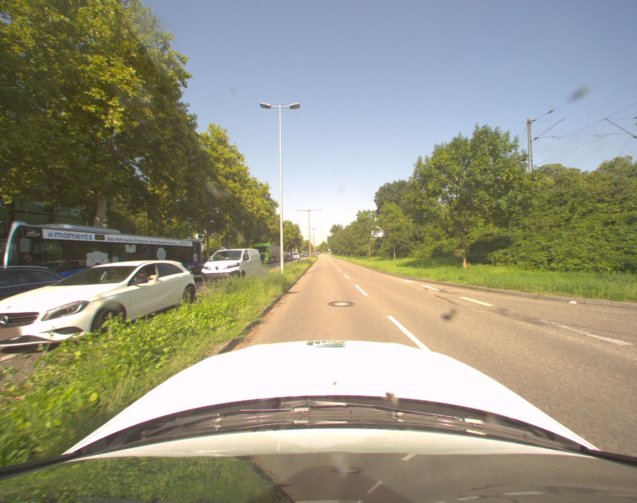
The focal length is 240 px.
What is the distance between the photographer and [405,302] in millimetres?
7665

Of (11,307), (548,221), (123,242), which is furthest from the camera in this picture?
(548,221)

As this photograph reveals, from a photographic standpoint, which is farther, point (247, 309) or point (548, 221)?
point (548, 221)

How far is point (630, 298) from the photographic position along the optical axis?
658 centimetres

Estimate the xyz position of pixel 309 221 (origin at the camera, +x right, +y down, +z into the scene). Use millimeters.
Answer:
(-2737, -5616, 47296)

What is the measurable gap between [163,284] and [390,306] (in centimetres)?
622

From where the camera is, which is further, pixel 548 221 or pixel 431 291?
pixel 548 221

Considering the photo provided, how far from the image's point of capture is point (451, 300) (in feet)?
25.9

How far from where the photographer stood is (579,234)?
42.2 feet

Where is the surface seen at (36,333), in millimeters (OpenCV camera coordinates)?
(-4486, 1286, 3738)

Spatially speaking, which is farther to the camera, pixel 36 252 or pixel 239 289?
pixel 36 252

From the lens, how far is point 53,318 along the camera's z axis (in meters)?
3.91

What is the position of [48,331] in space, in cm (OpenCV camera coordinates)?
(-437, 128, 378)

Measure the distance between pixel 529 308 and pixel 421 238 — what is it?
2568 centimetres

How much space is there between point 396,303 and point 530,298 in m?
4.83

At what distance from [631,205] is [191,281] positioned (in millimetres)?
22048

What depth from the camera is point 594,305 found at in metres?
6.84

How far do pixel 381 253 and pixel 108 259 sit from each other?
4172 centimetres

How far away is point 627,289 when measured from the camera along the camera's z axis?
691 centimetres

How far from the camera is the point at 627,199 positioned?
1331 centimetres

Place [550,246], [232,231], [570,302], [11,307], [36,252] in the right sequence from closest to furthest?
[11,307] < [570,302] < [36,252] < [550,246] < [232,231]

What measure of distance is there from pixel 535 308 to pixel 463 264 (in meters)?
9.33

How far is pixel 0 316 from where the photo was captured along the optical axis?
3710 millimetres
